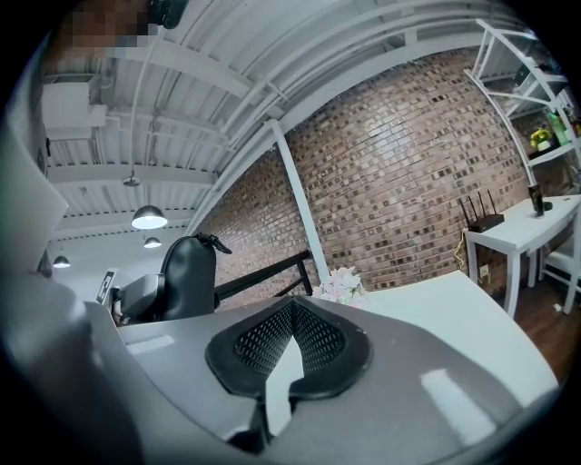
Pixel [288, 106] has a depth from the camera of 1.4m.
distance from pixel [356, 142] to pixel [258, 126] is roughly 1.5m
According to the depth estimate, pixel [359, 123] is 1.0m from the camera.
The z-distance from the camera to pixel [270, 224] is 1.7m.
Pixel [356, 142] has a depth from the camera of 1.0m.
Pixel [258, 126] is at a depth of 1.7m.
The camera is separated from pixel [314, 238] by 1.2m.
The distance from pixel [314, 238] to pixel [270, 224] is 0.7m.
